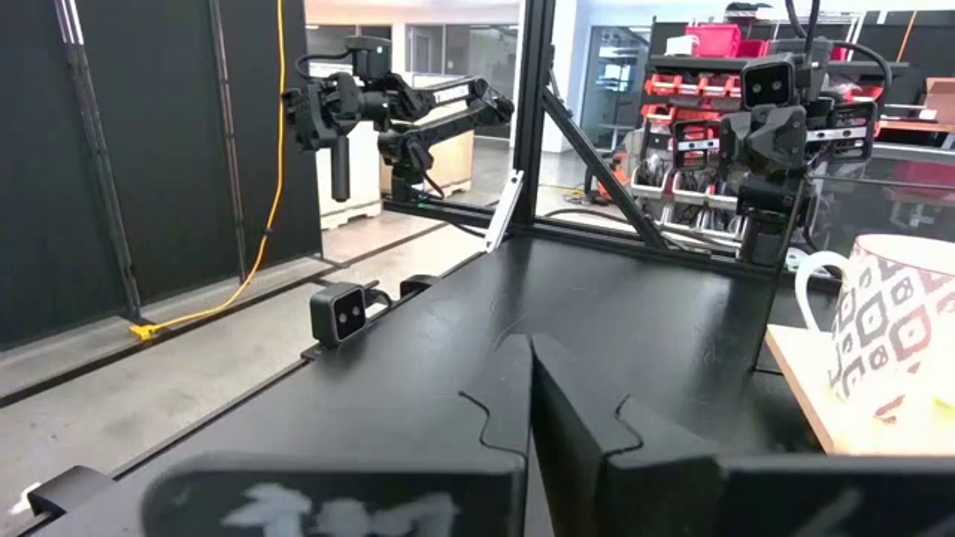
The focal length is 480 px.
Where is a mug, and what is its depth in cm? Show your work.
Position in the image: (893, 322)
Endpoints: (875, 234), (875, 416)
Size in pixels = 416 - 234 = 182 px
Physical size ≈ 11.6 cm
Distance = focal length * physical size / size in pixels = 480 * 11.6 / 182 = 30.6 cm
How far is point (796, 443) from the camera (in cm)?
35.5
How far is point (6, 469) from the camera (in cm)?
131.3
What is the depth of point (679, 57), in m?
2.086
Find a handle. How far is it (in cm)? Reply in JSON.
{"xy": [821, 260], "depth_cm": 31.5}
